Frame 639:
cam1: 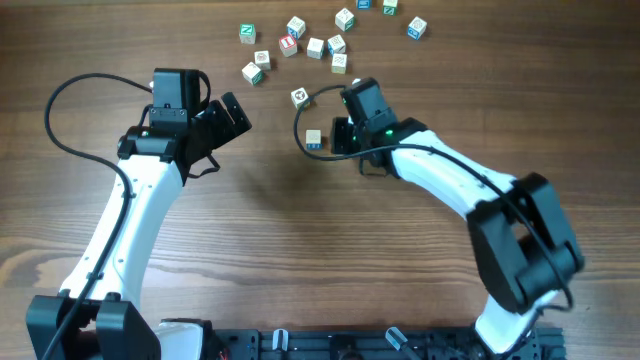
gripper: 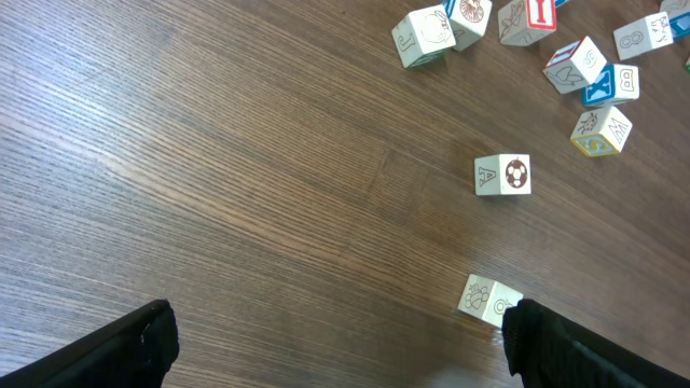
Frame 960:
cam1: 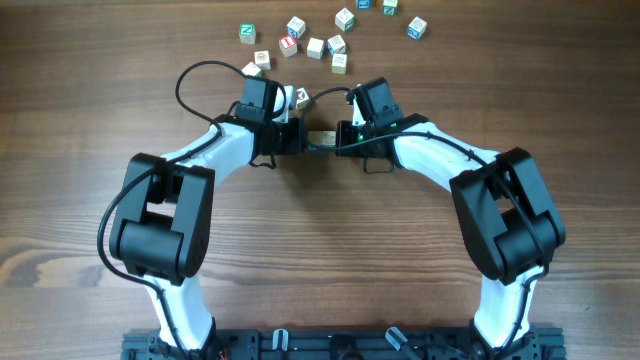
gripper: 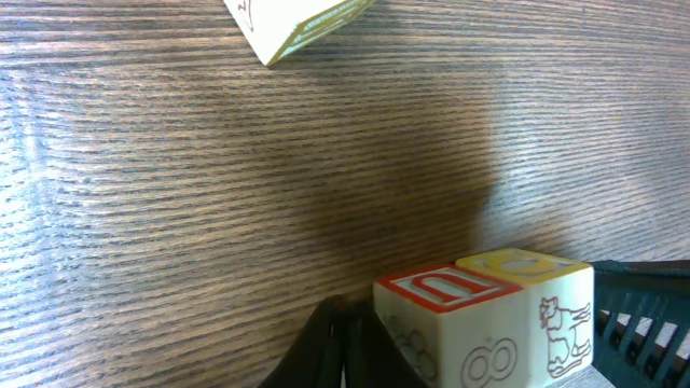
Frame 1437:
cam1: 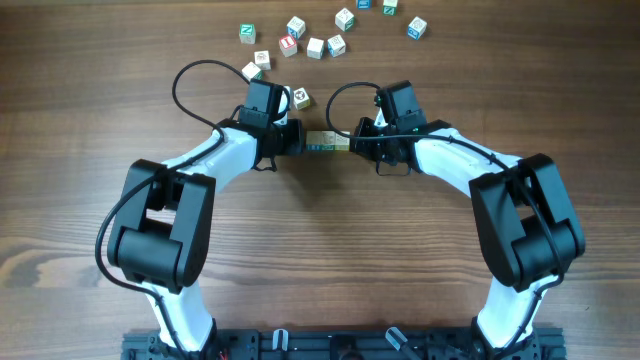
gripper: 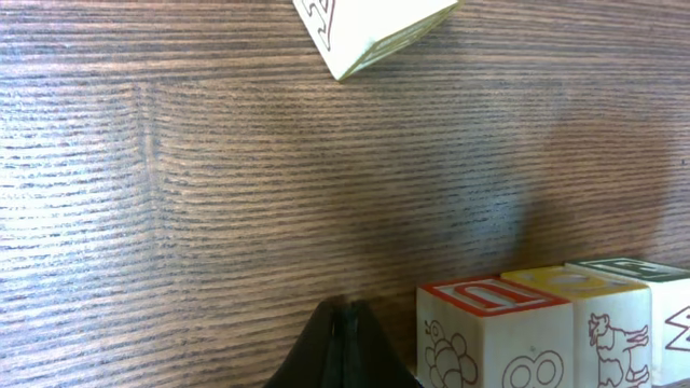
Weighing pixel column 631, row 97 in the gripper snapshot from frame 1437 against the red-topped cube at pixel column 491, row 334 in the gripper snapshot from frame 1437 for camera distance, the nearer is the red-topped cube at pixel column 491, row 334 in the gripper snapshot from frame 1437.
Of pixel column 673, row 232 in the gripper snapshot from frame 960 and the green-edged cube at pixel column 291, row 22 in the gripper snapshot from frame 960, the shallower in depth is the green-edged cube at pixel column 291, row 22 in the gripper snapshot from frame 960.
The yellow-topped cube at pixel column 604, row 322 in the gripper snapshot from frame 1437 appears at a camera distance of 0.09 m.
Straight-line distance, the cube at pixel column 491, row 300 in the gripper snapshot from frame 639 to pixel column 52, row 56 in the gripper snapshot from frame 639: 0.32 m.
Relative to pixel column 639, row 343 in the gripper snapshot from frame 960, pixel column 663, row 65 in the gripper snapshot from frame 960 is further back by 0.06 m.
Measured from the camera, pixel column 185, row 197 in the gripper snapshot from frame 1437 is 0.09 m away.
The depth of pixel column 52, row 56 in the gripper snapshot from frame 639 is 0.20 m.
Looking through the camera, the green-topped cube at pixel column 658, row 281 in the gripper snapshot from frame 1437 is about 0.10 m away.
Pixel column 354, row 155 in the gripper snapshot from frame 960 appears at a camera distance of 0.10 m.
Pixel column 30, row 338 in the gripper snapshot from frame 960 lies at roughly 0.07 m from the camera.
